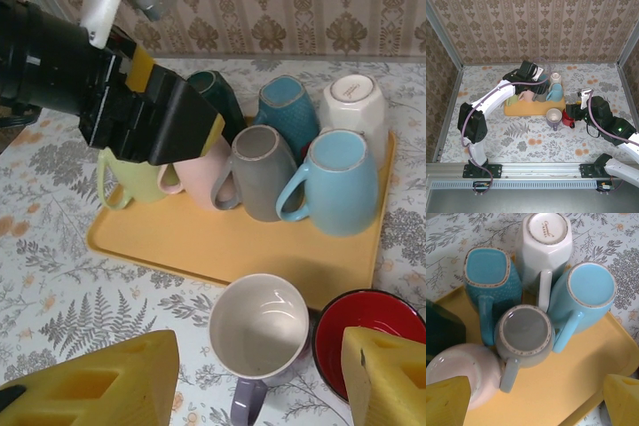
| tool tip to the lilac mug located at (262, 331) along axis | 20.4 cm |
